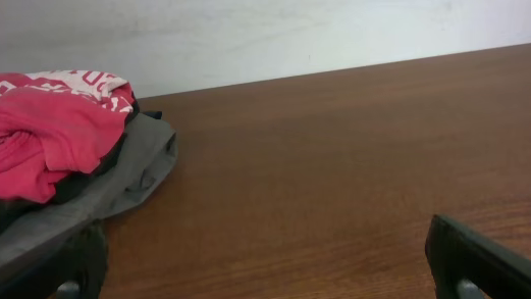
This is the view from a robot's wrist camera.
Does the cloth at [34, 126] sit on the left-hand side of the gripper in this picture? True or false?
Answer:
true
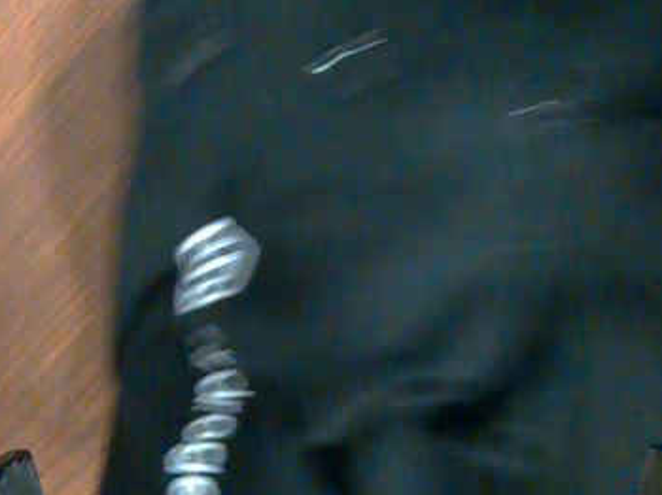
Does the dark cloth at [583, 199] sit on the left-hand side of the gripper in this picture? True or false?
Answer:
false
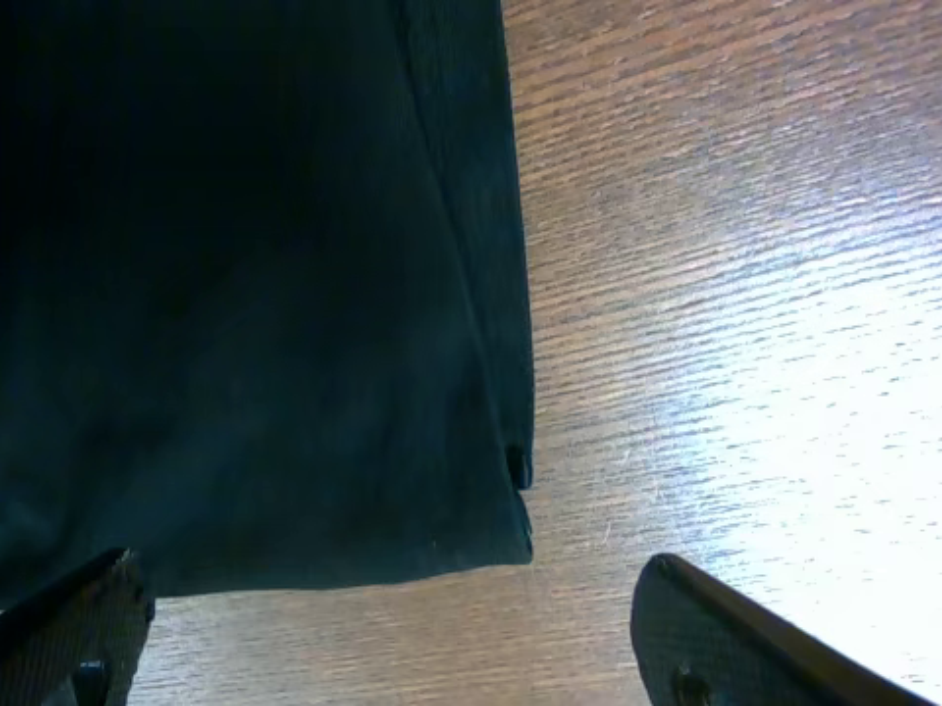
Does the dark cloth at [148, 301] sit on the left-hand side of the gripper in this picture? True or false?
Answer:
true
